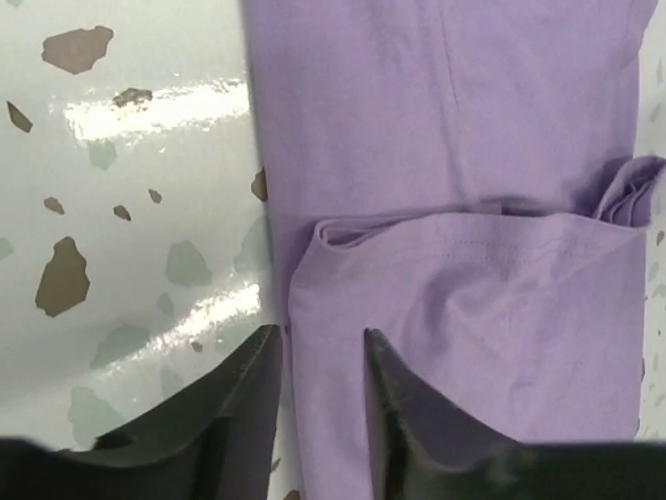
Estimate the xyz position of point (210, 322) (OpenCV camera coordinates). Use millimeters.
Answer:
(-45, 27, 190)

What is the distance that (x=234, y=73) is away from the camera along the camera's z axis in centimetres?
17.9

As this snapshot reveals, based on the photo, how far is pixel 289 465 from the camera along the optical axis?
218 mm

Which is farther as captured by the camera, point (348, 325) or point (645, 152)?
point (645, 152)

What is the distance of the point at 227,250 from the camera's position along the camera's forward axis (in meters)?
0.19

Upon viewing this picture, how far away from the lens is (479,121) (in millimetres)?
240

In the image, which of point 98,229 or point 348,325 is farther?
point 348,325

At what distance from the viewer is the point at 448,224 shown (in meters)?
0.24

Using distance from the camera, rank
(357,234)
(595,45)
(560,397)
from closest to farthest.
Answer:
1. (357,234)
2. (595,45)
3. (560,397)

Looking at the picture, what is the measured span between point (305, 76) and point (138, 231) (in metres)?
0.08

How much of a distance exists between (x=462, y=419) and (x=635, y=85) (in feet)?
0.97

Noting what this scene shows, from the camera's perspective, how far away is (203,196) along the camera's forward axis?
0.18 meters

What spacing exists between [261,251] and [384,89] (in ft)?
0.28

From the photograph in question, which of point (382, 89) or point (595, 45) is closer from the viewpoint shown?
point (382, 89)

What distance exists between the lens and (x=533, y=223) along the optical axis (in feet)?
0.79

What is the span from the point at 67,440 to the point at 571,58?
287 mm

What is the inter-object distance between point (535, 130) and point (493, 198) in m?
0.04

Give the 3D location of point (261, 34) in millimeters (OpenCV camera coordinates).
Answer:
(-25, -76, 181)

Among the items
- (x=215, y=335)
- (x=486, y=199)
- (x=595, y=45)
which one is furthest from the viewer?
(x=595, y=45)

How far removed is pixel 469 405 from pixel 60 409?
0.19 meters

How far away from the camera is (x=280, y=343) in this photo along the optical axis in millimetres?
136

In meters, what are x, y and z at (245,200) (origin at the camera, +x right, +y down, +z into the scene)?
(-0.032, -0.018, 0.189)

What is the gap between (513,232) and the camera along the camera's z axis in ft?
0.80
